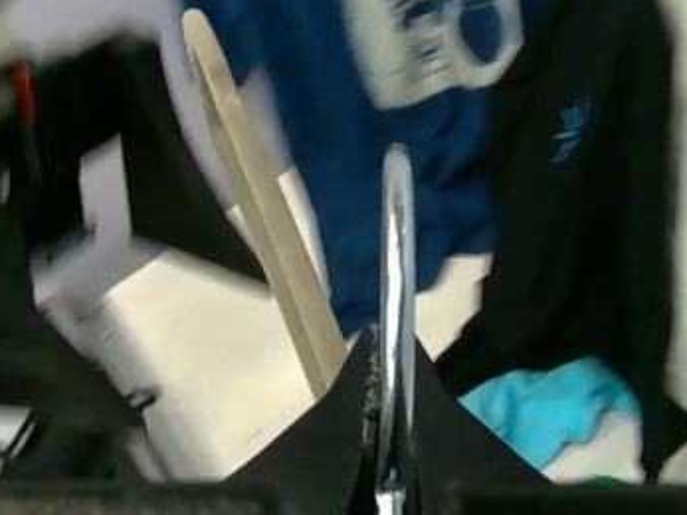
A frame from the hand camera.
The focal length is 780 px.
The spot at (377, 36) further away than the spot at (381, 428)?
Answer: yep
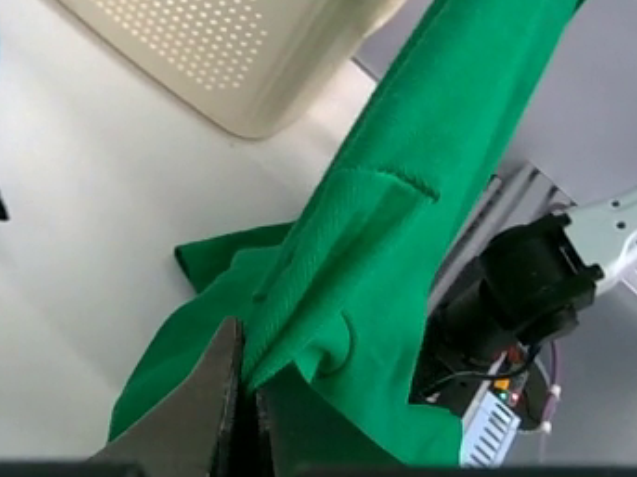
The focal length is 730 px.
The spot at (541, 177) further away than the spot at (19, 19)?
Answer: yep
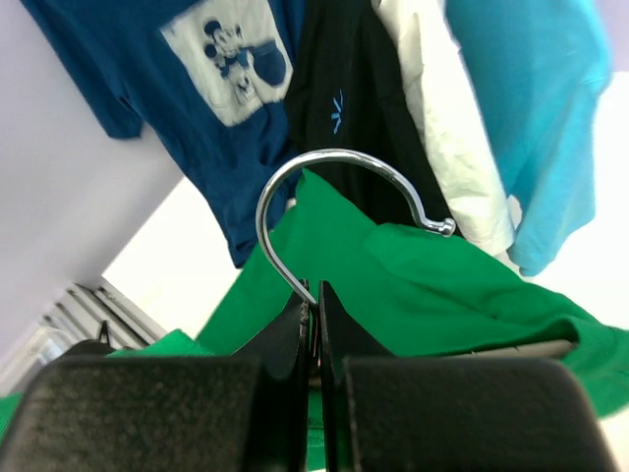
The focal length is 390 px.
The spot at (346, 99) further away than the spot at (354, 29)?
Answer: yep
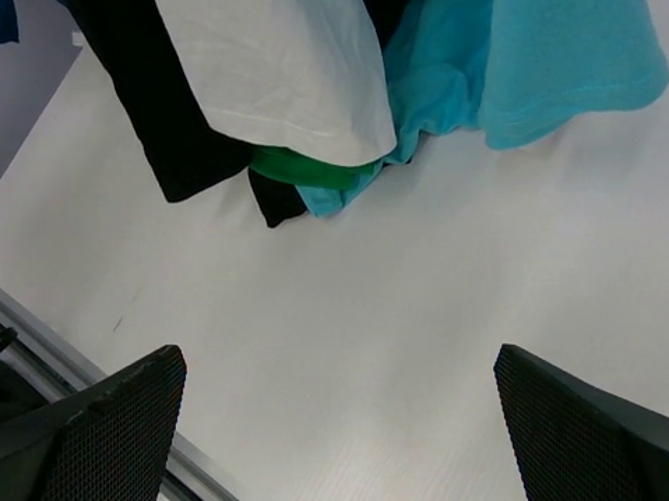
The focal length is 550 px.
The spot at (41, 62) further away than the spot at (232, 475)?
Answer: yep
